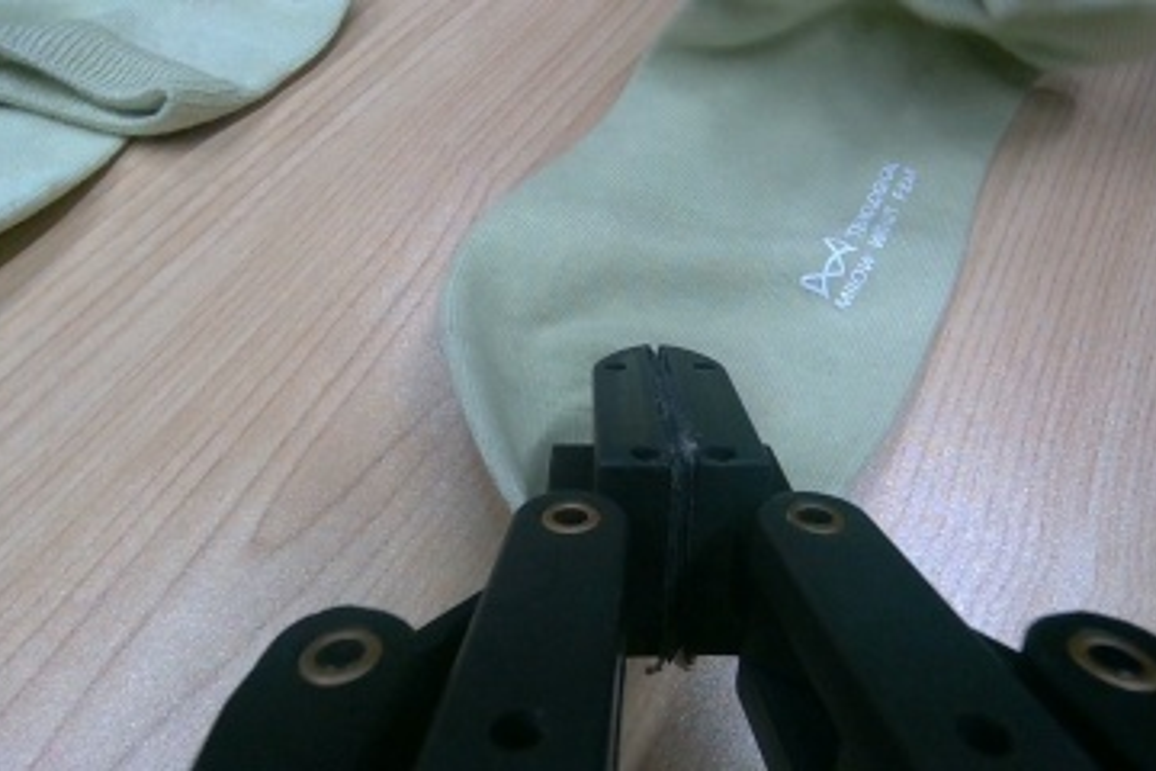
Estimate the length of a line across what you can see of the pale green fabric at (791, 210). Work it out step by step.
Real size ~ 7.7 cm
Endpoints: (626, 89), (936, 318)
Size in pixels = sqrt((936 - 626)**2 + (318 - 89)**2) = 385 px
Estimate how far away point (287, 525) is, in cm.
10.7
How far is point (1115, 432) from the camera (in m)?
0.117
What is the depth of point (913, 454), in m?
0.113
